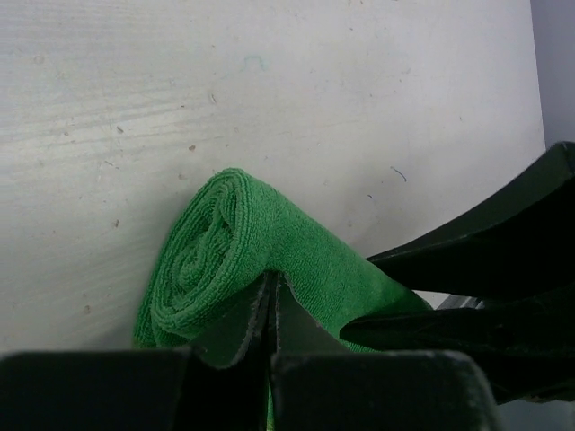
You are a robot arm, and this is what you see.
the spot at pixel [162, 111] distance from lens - 0.160m
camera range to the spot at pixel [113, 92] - 0.147m
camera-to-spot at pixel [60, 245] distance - 0.133m
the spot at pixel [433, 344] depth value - 0.147m
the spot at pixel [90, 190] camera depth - 0.140m
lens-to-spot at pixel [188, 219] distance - 0.152m
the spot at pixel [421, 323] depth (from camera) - 0.152m
